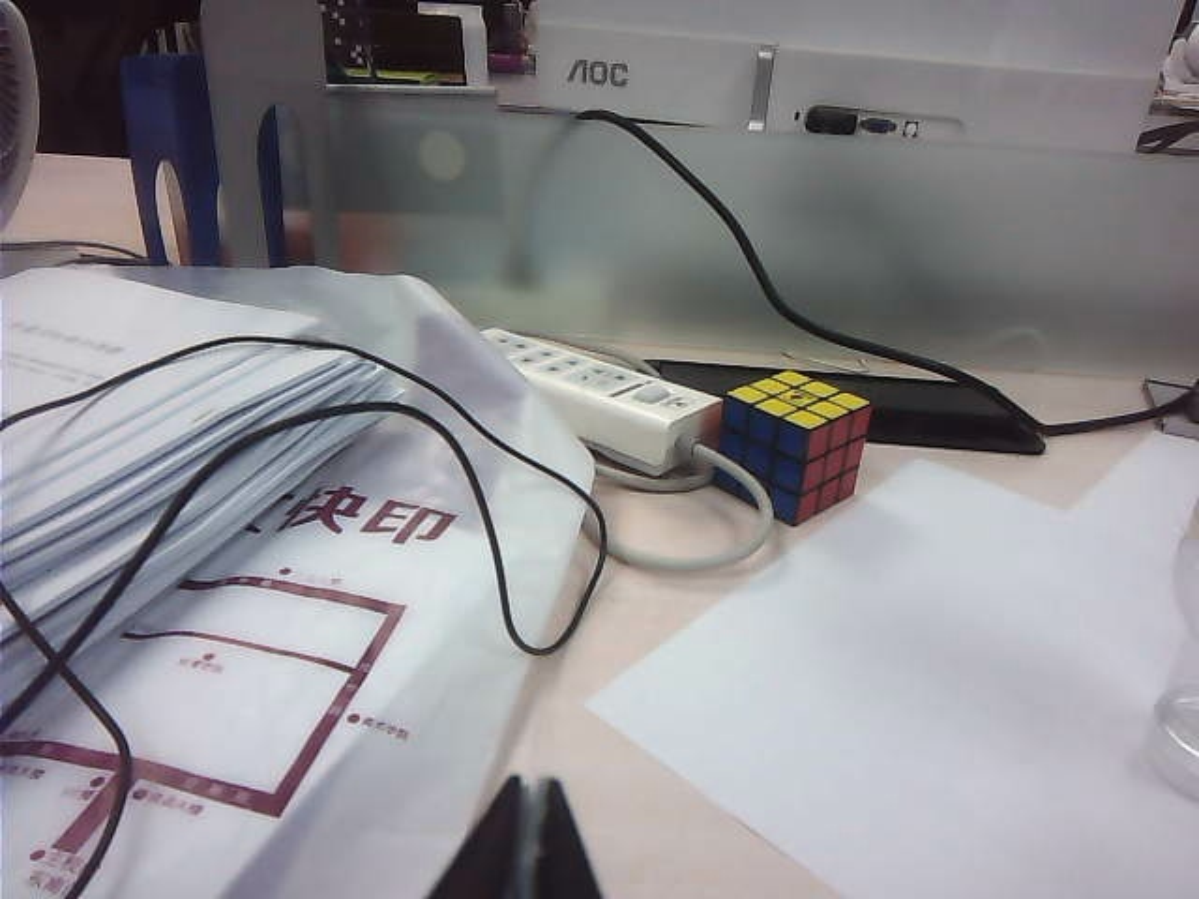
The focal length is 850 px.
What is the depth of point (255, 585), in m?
0.344
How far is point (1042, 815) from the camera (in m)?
0.292
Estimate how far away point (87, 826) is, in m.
0.247
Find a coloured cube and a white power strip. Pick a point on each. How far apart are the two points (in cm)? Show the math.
Coloured cube: pixel (793, 429), depth: about 42.9 cm
White power strip: pixel (643, 420), depth: about 46.0 cm
Offset in the image plane: about 7.5 cm
Depth offset = 46.0 - 42.9 = 3.1 cm
Straight-line distance = sqrt(offset in the image plane^2 + depth offset^2) = sqrt(7.5^2 + 3.1^2) = 8.1 cm
